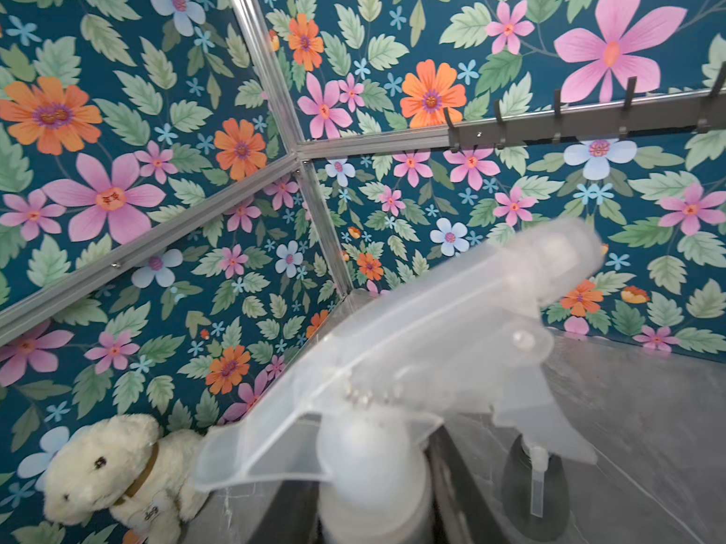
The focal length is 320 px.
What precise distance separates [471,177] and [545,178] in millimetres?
120

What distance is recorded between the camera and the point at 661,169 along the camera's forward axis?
42.7 centimetres

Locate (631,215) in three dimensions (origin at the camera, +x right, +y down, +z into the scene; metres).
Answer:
(0.410, -0.080, 0.476)

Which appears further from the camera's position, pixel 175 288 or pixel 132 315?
pixel 175 288

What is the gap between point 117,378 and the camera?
52.7 cm

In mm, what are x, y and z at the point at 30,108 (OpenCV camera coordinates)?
(-431, -198, 411)

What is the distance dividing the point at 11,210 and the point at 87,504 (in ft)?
1.259

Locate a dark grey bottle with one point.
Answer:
(525, 483)

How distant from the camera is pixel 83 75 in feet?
1.468

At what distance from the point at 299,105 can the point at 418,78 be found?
0.284 metres

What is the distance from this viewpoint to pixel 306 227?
2.786 feet

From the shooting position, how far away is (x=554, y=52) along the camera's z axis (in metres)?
0.412

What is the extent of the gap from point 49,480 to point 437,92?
0.789 meters

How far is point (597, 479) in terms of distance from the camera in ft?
1.423

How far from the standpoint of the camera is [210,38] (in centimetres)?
58.2

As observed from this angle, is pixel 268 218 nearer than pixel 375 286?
Yes

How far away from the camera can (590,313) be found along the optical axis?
0.593 meters

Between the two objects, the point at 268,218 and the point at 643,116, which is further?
the point at 268,218
